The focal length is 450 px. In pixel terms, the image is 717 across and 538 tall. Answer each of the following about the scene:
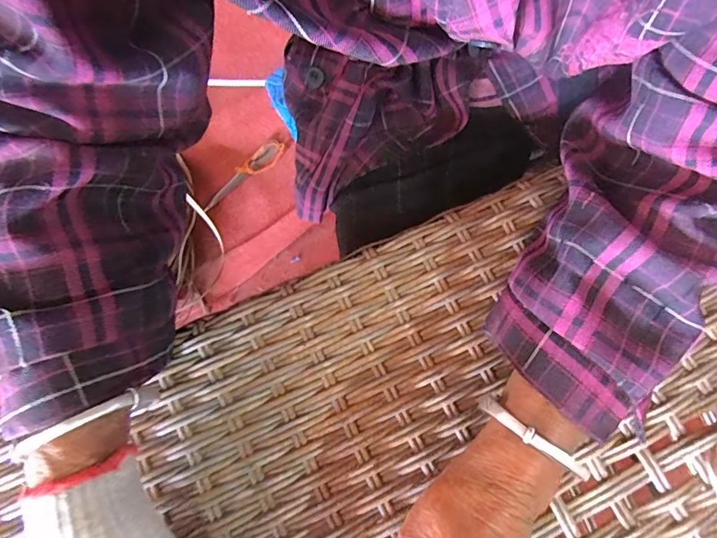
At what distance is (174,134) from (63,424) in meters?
0.154

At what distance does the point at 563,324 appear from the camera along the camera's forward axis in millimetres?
211

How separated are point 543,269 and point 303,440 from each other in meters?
0.171

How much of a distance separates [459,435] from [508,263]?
115 millimetres

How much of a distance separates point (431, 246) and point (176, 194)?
16.7 centimetres

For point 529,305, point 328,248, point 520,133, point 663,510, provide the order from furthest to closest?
point 328,248 > point 520,133 > point 663,510 > point 529,305

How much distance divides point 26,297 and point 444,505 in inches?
8.19

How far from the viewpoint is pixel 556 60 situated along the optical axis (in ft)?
0.905

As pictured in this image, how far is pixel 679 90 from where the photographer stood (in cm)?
19.3

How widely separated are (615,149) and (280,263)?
58.9 centimetres

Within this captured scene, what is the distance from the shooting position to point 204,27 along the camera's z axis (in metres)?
0.246

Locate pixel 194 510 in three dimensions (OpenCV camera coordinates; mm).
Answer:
(-92, 137, 266)

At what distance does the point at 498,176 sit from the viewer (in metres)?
0.391

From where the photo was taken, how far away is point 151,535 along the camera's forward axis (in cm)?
20.2

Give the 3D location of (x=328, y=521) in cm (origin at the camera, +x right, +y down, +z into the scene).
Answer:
(-1.7, 14.4, 26.2)

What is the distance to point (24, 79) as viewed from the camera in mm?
205

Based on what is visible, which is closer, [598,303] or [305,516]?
[598,303]

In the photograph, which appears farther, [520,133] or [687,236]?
[520,133]

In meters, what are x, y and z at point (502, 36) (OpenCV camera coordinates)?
(0.071, -0.114, 0.213)

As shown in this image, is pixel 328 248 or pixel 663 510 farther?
pixel 328 248

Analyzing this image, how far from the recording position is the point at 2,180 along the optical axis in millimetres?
216

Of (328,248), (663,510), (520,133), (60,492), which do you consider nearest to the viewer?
(60,492)

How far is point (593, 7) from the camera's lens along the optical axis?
0.233 meters
